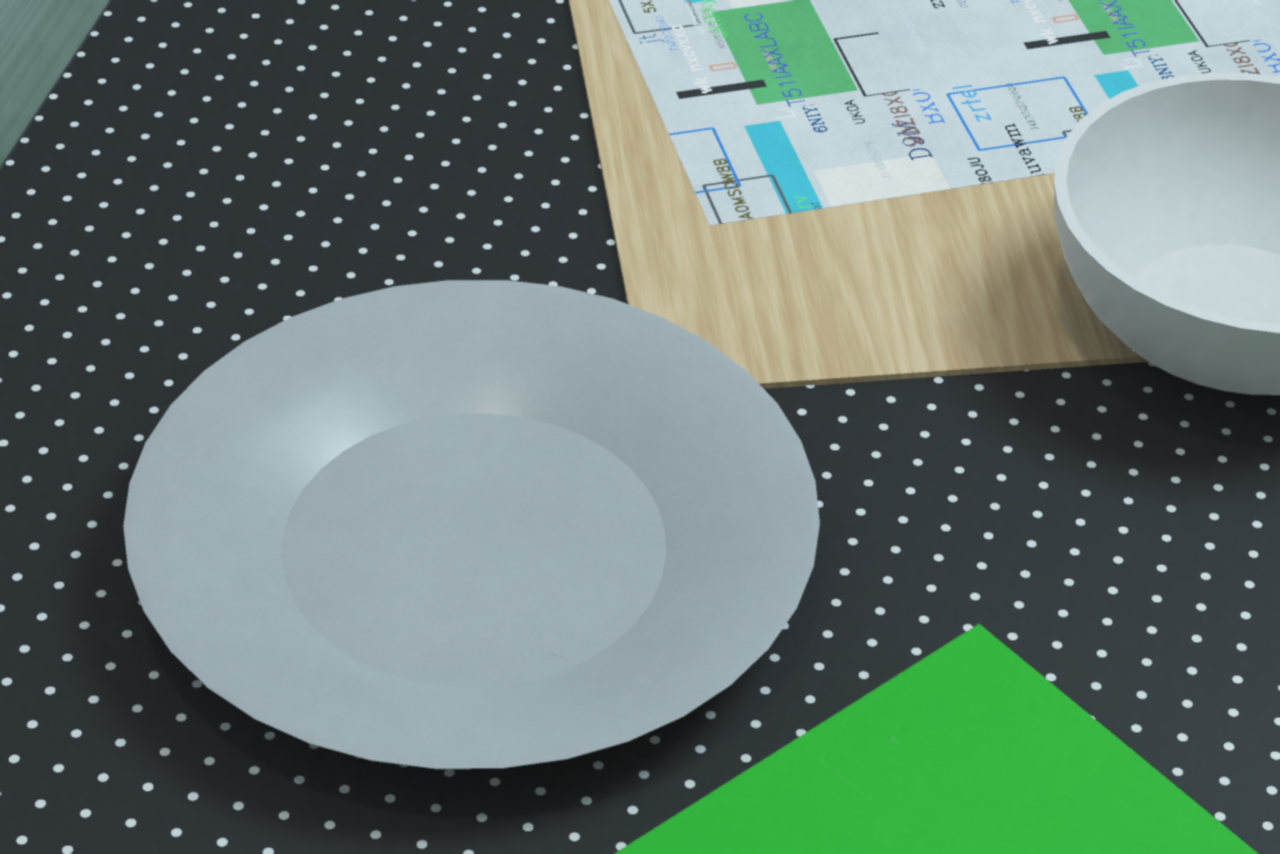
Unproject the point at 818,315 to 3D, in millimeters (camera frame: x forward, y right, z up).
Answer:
(756, 46, 29)

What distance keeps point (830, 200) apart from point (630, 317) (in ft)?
0.29

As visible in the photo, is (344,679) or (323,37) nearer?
(344,679)

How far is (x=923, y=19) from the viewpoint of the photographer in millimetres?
852

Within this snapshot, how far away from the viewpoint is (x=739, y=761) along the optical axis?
0.65 meters

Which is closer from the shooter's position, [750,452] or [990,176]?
[750,452]

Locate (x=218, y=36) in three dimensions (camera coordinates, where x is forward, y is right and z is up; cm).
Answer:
(84.2, -12.1, 11.2)

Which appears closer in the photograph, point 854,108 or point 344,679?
point 344,679

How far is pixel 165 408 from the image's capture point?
727mm

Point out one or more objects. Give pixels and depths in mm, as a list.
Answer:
- plate (471, 524): 691 mm

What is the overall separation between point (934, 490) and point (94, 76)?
0.28 metres

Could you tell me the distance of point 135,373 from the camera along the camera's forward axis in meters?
0.74

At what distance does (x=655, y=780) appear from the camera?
64.3cm

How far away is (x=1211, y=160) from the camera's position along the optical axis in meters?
0.77

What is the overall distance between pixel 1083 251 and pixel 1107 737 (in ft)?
0.45

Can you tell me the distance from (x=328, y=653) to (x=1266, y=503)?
0.23 metres

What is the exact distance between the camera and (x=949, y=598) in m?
0.69

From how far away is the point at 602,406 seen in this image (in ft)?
2.35
